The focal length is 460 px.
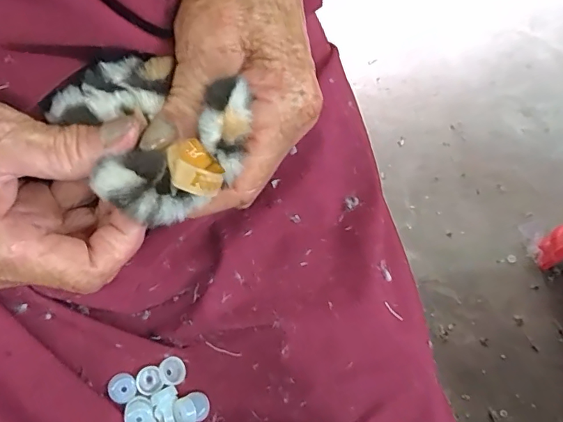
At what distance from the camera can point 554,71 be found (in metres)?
1.30

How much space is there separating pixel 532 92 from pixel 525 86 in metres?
0.02

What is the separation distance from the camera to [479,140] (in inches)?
46.91

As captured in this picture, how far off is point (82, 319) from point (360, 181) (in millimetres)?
183

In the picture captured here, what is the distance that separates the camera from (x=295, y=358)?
24.2 centimetres

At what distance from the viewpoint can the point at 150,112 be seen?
0.624 ft

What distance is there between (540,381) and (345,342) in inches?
32.06

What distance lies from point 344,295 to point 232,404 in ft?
0.31

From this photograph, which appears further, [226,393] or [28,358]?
[226,393]

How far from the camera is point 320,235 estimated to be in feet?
0.89

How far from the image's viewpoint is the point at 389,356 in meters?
0.24

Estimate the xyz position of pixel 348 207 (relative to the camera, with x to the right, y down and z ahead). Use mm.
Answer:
(39, -2, 280)

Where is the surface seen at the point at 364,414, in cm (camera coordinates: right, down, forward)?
(4.0, 10.1, 23.4)

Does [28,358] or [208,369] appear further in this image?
[208,369]

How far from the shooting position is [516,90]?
4.140 feet

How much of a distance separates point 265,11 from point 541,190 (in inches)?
43.82

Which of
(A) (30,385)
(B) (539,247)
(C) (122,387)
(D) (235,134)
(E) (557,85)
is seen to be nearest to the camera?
(D) (235,134)

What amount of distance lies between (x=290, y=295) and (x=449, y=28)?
1.42 meters

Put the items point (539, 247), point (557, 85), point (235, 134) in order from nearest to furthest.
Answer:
point (235, 134), point (539, 247), point (557, 85)

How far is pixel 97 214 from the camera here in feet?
0.68

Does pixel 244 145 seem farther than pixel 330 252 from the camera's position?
No

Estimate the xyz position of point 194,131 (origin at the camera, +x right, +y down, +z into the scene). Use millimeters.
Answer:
(-38, -34, 192)

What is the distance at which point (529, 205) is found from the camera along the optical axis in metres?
1.08
